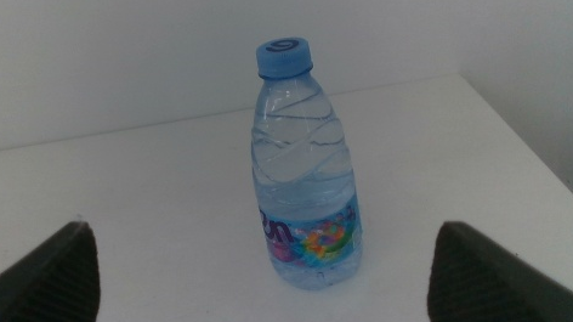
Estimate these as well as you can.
**Operator question: is the bottle to the gripper's left in this view? Format: JSON**
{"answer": false}

**How far must the jaws travel forward to reach the level of the bottle? (in m) Format: JSON**
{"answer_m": 0.201}

